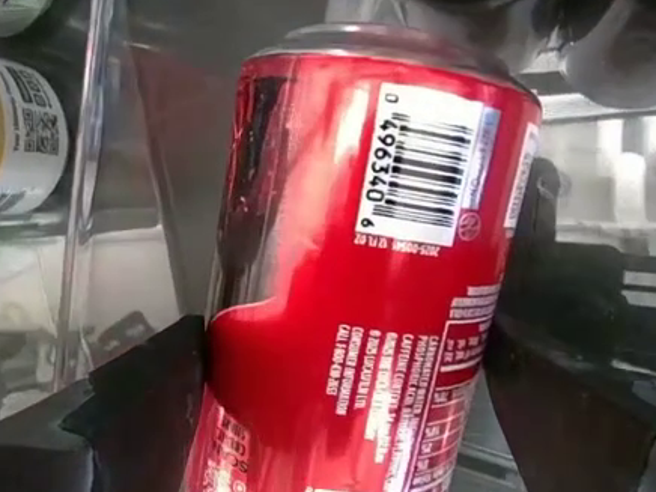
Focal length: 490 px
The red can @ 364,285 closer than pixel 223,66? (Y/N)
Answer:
Y
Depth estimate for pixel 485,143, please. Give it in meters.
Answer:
About 0.080 meters.
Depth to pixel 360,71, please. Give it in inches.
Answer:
3.0 inches or so.
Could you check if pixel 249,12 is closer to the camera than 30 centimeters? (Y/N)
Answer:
Y
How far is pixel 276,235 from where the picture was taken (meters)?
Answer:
Looks like 0.082 meters.
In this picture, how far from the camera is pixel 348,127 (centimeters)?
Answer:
7.7 centimeters or so.
